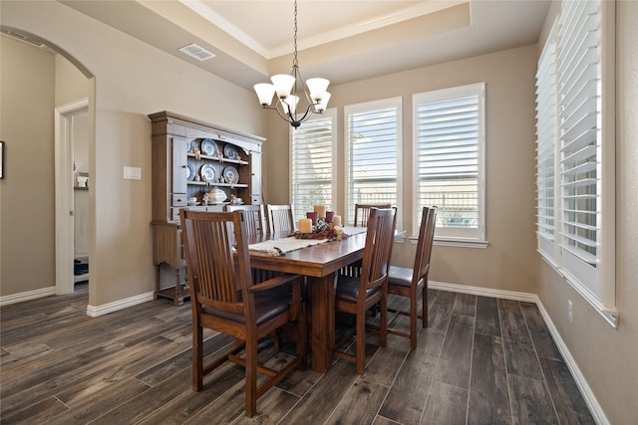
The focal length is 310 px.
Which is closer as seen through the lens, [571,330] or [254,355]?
[254,355]

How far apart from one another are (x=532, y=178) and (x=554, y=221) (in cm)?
122

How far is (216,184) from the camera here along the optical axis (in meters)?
4.02

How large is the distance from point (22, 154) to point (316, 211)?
335cm

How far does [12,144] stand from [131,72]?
1557 millimetres

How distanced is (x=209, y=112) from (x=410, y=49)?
260cm

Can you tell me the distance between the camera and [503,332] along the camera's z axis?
8.24 feet

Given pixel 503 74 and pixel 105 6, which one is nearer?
pixel 105 6

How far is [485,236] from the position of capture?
3561 millimetres

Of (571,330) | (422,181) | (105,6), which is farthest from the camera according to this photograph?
(422,181)

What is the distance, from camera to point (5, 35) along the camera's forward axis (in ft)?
10.7

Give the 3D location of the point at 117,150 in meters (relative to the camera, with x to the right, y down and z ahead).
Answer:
(-2.02, -0.62, 3.07)

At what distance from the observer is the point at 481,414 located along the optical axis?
1.56 m

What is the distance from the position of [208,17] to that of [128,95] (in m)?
1.19

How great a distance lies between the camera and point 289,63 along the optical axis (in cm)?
402

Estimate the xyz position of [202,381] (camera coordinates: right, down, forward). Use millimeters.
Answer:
(-671, 980, 1775)

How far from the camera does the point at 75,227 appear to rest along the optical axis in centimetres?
419

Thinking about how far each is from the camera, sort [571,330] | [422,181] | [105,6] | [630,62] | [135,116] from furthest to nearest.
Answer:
[422,181], [135,116], [105,6], [571,330], [630,62]

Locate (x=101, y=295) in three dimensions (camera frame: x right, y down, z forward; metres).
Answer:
(-2.08, 0.79, 2.93)

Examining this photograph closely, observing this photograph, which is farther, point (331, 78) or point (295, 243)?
point (331, 78)

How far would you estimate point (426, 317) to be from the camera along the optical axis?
8.59 ft

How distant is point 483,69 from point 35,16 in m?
4.32

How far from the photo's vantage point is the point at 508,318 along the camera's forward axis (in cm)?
284
